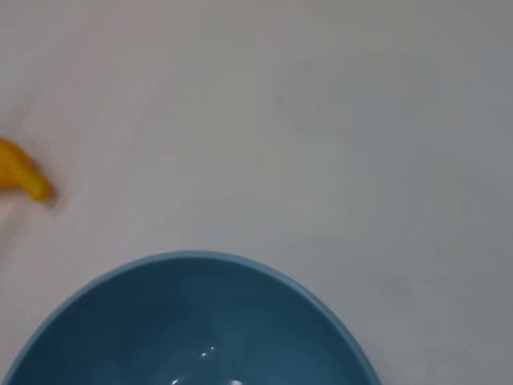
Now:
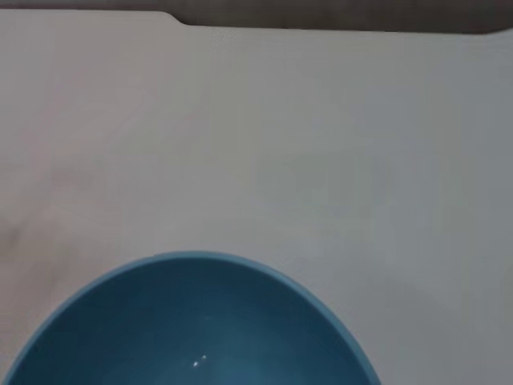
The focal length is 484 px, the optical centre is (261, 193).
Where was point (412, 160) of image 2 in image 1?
[476, 44]
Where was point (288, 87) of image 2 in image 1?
out of view
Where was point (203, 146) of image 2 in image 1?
[229, 31]
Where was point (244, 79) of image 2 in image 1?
out of view
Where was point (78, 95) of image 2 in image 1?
out of view
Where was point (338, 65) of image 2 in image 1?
out of view
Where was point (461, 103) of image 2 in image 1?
out of view
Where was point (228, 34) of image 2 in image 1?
out of view
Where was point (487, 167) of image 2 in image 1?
out of view
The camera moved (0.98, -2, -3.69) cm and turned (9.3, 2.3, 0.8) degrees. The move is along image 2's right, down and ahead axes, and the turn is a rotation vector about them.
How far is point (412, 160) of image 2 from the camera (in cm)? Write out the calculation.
Match in image 1: (476, 44)
Lens distortion: small
Corrected for the turn = (476, 44) rotated by (-9.3, -2.3, -0.8) degrees = (445, 126)
Shift in y = 126 − 160 = -34 px
Pixels from centre = 126 − 193 = -67 px
Depth = (focal length × move down − pixels from centre × move ahead) / shift = (484 × (-2) − (-67) × (-3.69)) / (-34) = (-968 − 247.23) / (-34) = -1215.23 / (-34) = 35.7 cm
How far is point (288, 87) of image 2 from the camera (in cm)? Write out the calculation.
Match in image 1: out of view, so can't triangulate
Depth by eye ≈ 43.2 cm
